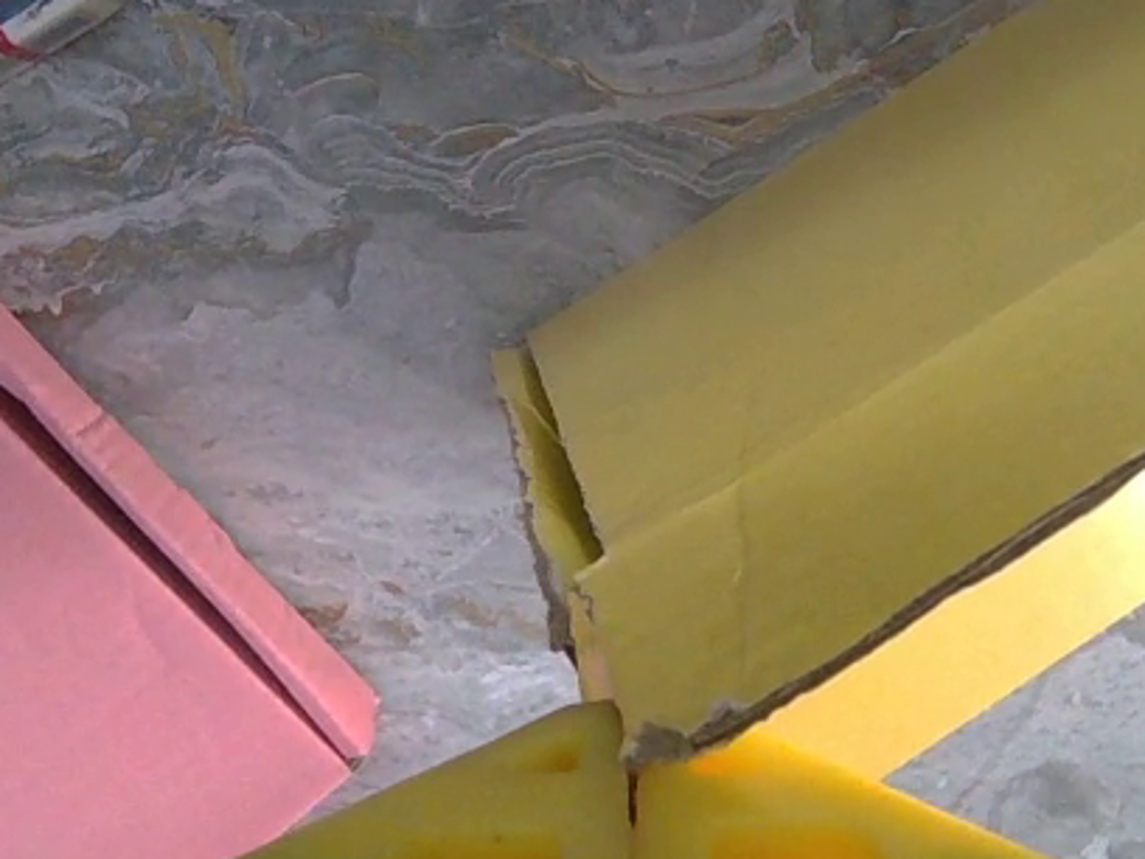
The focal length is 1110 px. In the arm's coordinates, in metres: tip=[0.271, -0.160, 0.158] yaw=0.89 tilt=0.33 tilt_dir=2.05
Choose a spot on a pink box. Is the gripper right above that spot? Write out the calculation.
Pink box: pixel (9, 694)
Spot straight below the gripper: (534, 422)
Error right in the image ≈ -0.099 m
Error up in the image ≈ -0.042 m
Image right, in the arm's axes = (cos(yaw), sin(yaw)) = (cos(0.89), sin(0.89)) = (0.629, 0.777)
Image up, in the arm's axes = (-sin(yaw), cos(yaw)) = (-0.777, 0.629)
Move = error right × image right + error up × image up = -0.099 × (0.629, 0.777) + (-0.042) × (-0.777, 0.629) = (-0.030, -0.103) m
Goal = tip + move = (0.271, -0.160) + (-0.030, -0.103) = (0.241, -0.263) m
Distance to move = √((-0.030)² + (-0.103)²) = 0.107 m
Lined up (within 0.02 m)? 0.107 ≥ 0.02, so no
